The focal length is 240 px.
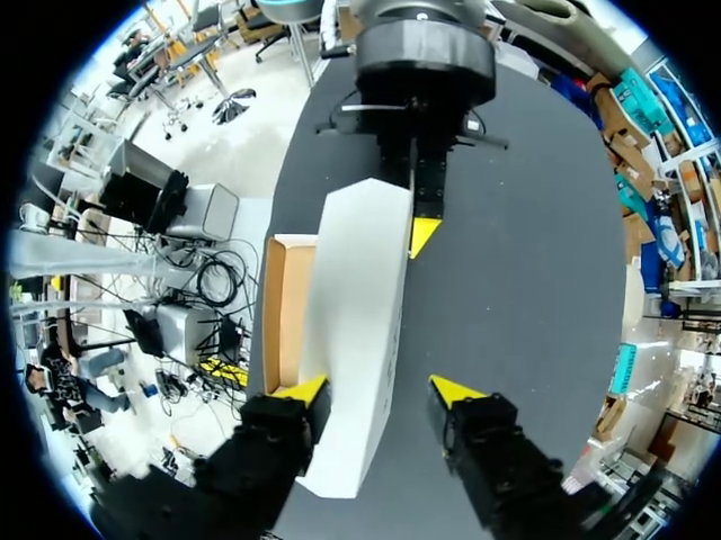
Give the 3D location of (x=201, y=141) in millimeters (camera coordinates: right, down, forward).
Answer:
(-1252, -1049, 1091)

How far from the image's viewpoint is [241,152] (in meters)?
1.079

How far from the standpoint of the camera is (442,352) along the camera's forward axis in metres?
0.287

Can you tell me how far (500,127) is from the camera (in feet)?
0.981

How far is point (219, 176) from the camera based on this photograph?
107.1 cm

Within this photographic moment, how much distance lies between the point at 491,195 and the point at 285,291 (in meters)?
0.315

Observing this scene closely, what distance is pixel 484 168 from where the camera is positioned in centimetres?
29.5

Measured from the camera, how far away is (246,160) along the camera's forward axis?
1.074 metres

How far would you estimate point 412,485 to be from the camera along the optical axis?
0.280 m

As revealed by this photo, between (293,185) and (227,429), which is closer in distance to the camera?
(293,185)

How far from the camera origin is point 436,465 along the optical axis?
282 millimetres

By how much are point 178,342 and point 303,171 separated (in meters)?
0.923

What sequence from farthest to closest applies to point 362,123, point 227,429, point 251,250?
point 227,429
point 251,250
point 362,123

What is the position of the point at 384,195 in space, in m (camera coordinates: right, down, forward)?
(0.005, -0.056, 0.137)

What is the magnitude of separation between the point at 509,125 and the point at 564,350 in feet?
1.325

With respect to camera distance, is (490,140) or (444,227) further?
(444,227)

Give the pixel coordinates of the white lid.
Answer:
(361,305)

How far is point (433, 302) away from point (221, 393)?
132.3cm
